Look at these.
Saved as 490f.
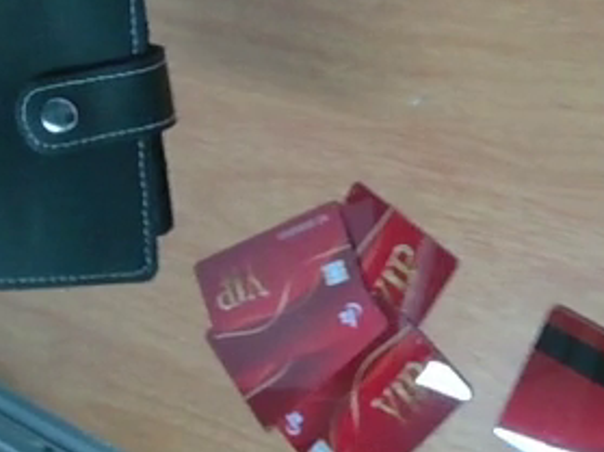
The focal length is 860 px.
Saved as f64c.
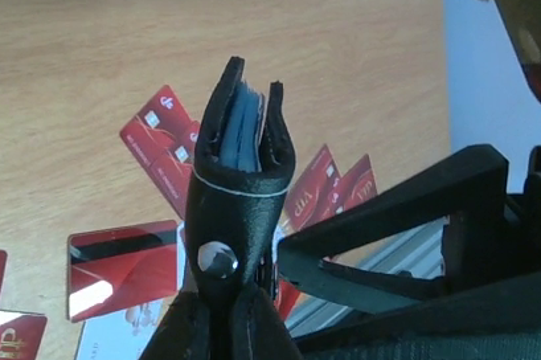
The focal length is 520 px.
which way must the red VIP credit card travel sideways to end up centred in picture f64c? right
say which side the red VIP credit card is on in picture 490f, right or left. right
